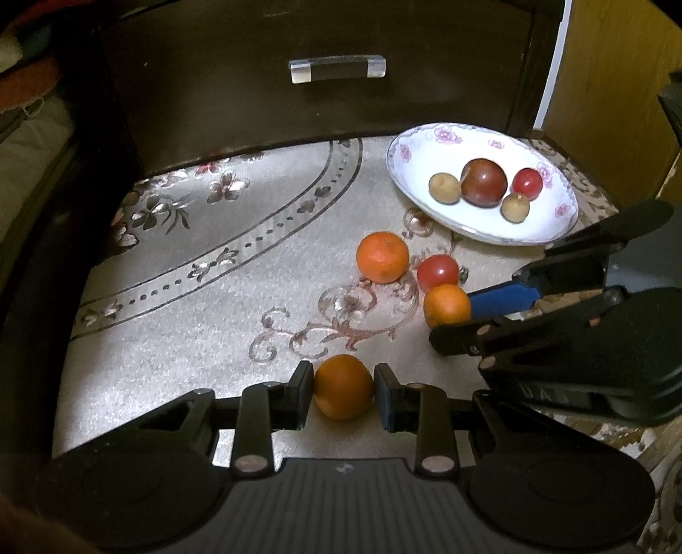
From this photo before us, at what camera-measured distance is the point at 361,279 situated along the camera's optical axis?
220mm

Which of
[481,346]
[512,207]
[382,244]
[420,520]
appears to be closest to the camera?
[420,520]

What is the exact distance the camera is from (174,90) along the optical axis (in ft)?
0.745

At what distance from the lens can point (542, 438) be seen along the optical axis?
61 millimetres

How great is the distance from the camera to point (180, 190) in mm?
280

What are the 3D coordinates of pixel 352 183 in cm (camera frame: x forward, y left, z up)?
(28.2, -0.9, 10.4)

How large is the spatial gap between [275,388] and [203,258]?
162mm

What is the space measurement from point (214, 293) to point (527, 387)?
0.198 meters

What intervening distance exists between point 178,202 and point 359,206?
6.98 inches

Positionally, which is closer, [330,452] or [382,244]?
[330,452]

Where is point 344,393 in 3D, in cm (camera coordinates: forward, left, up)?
(13.9, -0.1, -4.4)

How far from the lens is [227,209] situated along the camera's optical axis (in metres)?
0.264

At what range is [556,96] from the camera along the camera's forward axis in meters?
0.634

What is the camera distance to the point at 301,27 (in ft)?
0.684

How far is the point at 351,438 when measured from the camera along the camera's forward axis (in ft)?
0.515

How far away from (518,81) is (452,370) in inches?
13.86

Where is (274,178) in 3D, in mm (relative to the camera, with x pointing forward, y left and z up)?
(287, 66, 113)

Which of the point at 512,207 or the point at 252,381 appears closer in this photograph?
the point at 252,381

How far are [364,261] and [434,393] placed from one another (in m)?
0.120

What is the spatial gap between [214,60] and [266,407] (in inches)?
11.72

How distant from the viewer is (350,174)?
290 mm

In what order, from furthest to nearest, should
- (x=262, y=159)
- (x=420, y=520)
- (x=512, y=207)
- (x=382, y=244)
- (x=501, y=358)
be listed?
(x=262, y=159)
(x=512, y=207)
(x=382, y=244)
(x=501, y=358)
(x=420, y=520)

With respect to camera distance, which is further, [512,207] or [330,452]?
[512,207]
